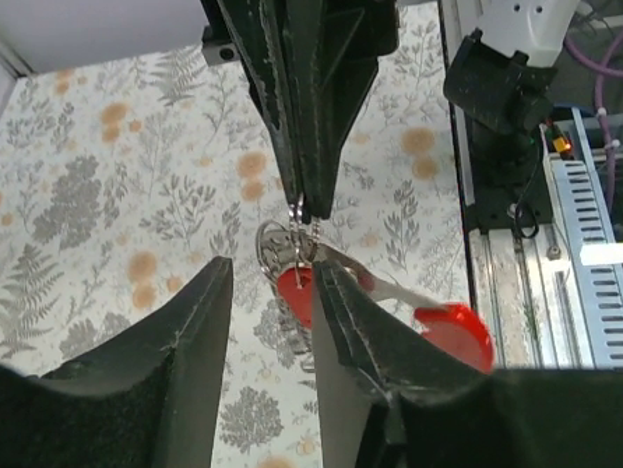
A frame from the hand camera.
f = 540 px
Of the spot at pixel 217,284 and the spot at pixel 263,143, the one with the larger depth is the spot at pixel 263,143.
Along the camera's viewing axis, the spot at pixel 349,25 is 18 centimetres out.
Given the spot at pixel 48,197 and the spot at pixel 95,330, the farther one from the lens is the spot at pixel 48,197.
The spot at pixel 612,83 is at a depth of 60 centimetres.
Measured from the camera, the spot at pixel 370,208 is 60 centimetres away.
